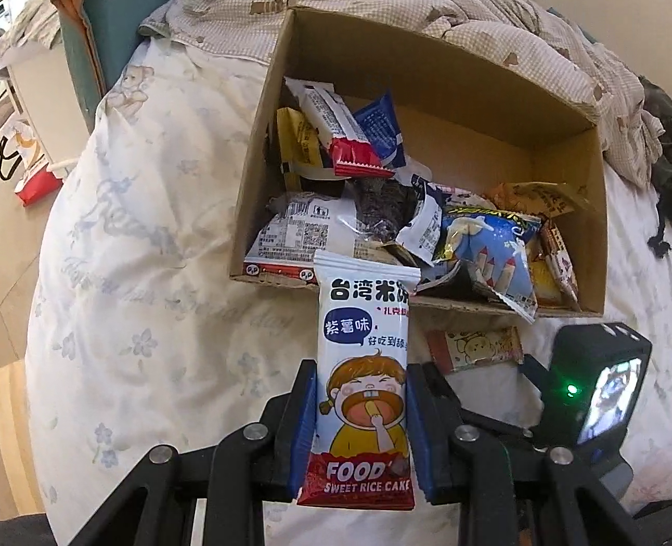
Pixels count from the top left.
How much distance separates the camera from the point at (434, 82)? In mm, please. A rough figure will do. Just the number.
225
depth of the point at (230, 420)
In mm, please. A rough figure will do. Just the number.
188
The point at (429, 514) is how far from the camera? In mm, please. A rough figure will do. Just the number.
174
